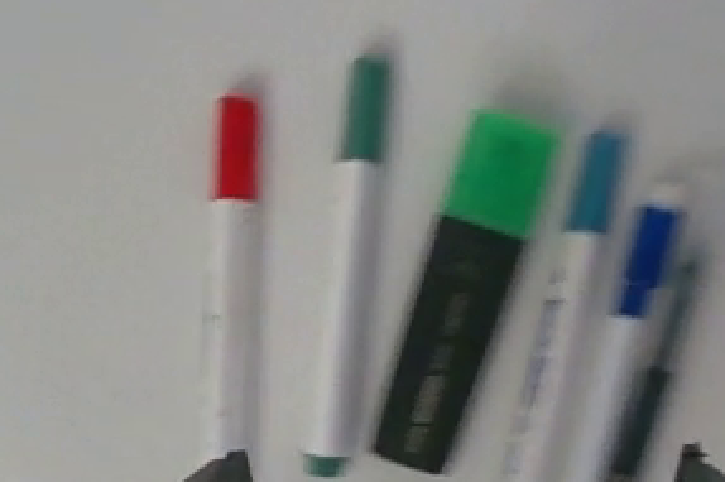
If the red cap at pixel [238, 109] were pushed a little toward the right edge of the frame, would it get farther from the centre? Answer: no
If the green cap at pixel [506, 160] and the red cap at pixel [238, 109] were accidentally swapped, on which side of the red cap at pixel [238, 109] would the green cap at pixel [506, 160] then be, left or right? Answer: left
